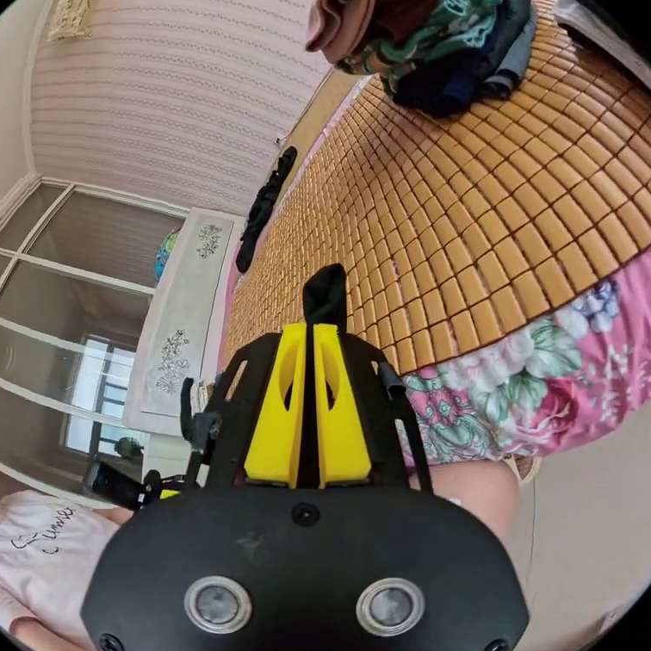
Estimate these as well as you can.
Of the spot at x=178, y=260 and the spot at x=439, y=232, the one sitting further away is the spot at x=178, y=260.
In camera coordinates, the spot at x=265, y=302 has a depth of 880 millimeters.
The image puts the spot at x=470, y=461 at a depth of 224 millimeters.
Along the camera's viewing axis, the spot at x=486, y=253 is 226 millimeters out.
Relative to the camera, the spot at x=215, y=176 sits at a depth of 1876 millimeters.
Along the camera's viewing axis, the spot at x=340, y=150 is 616 millimeters out.
